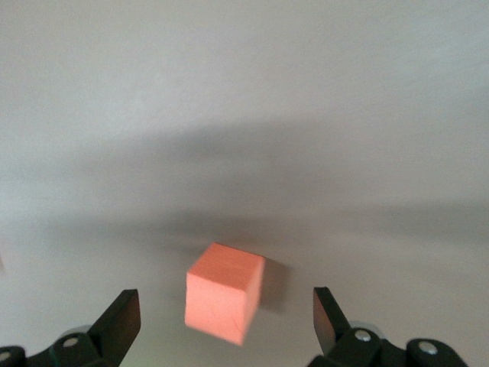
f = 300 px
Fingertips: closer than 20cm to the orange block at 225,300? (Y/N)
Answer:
Y.
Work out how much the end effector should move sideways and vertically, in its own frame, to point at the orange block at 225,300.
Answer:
Left 0.7cm; down 5.1cm.
